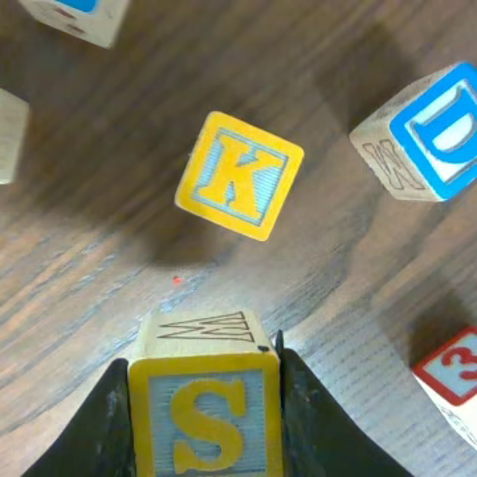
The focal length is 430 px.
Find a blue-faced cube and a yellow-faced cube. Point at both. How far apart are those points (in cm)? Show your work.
Blue-faced cube: at (439, 134), depth ≈ 12.6 cm
Yellow-faced cube: at (244, 163), depth ≈ 12.6 cm
Offset across the image ≈ 5.8 cm
Depth offset = 12.6 − 12.6 = 0.0 cm
Distance = √(offset across the image² + depth offset²) = √(5.8² + 0.0²) = 5.8 cm
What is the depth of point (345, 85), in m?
0.15
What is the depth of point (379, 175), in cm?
15.4
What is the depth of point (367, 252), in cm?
16.0
